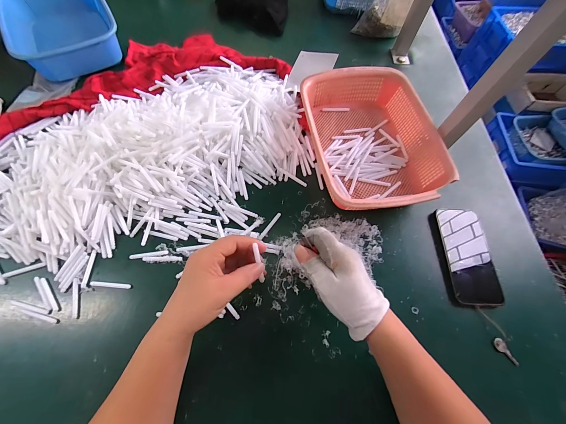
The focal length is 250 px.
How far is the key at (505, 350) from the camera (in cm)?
36.7
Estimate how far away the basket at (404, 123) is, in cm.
47.1
